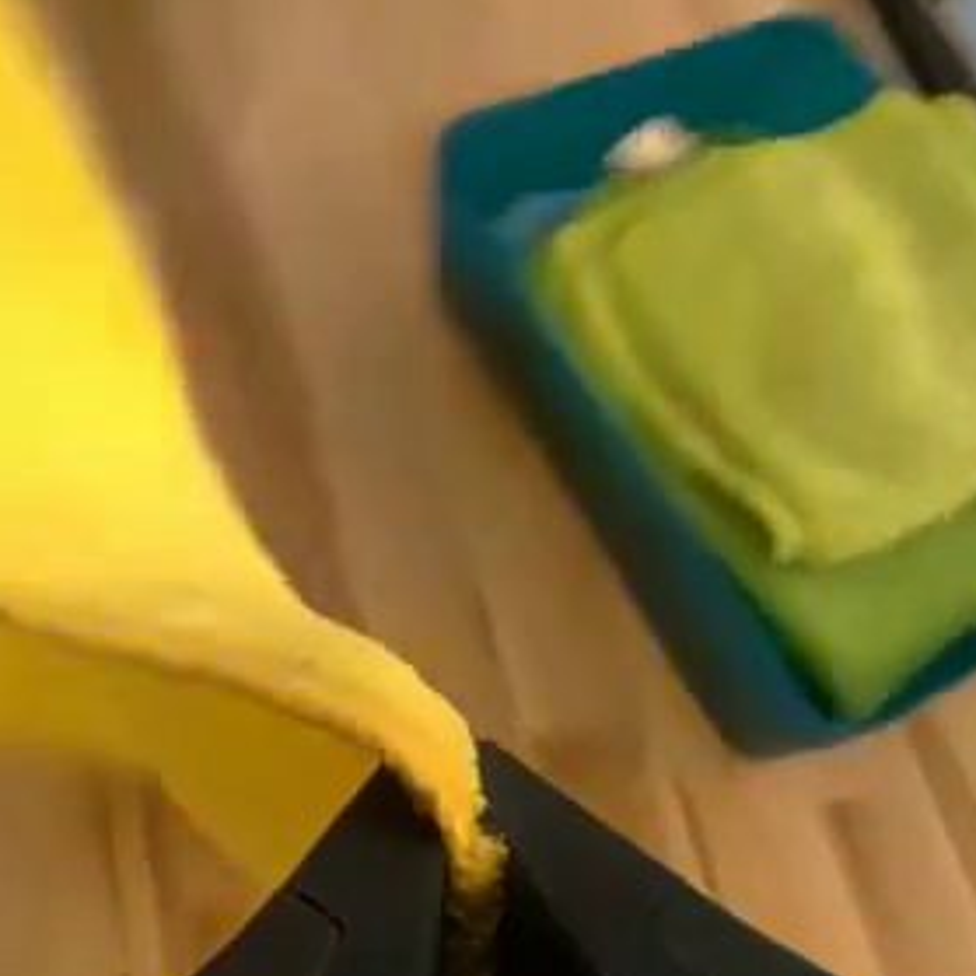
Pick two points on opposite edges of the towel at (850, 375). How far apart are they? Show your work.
Physical size ≈ 14.4 cm
Opposite edges: (743, 145), (921, 525)
Apparent size = √((921 - 743)² + (525 - 145)²) = 420 px
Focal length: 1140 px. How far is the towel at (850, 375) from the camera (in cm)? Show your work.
Distance from the camera = focal length × physical size / apparent size = 1140 × 14.4 / 420 = 39.1 cm
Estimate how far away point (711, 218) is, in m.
0.383
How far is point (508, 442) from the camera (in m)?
0.428
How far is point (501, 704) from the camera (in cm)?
38.7
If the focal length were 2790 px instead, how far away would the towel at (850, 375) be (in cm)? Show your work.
Distance from the camera = focal length × physical size / apparent size = 2790 × 14.4 / 420 = 95.7 cm
